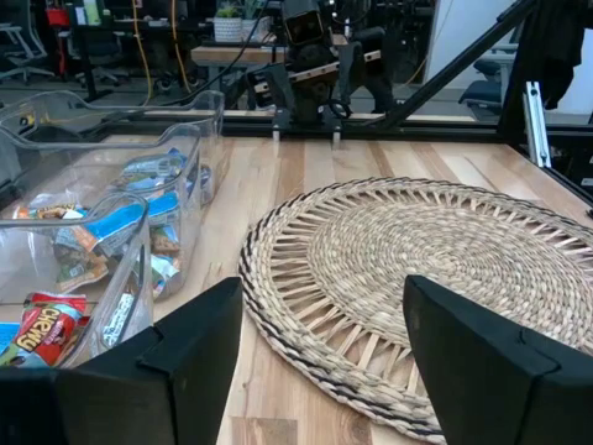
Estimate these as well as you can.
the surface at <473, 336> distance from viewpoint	7.3 cm
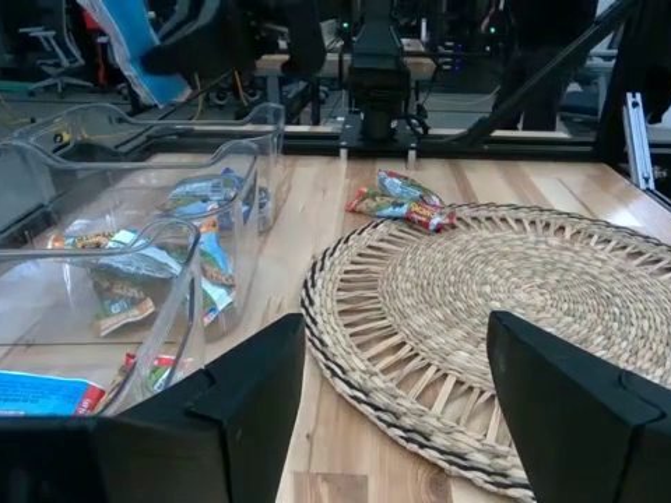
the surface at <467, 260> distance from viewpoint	43.0 cm
